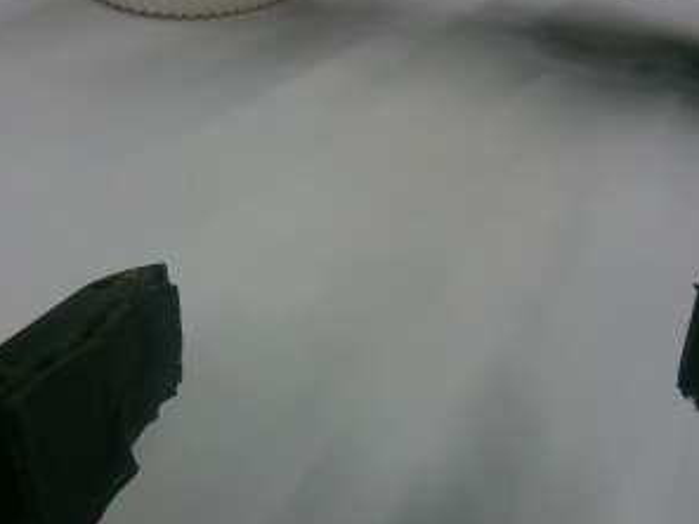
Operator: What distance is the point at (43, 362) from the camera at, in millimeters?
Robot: About 59 millimeters
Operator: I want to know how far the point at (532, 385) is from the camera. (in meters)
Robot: About 0.160 meters
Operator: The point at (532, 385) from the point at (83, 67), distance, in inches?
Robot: About 9.6 inches
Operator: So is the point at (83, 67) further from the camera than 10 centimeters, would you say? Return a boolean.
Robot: True
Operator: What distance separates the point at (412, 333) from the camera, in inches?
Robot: About 6.6 inches
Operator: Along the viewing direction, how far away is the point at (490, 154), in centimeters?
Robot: About 23.7 centimeters
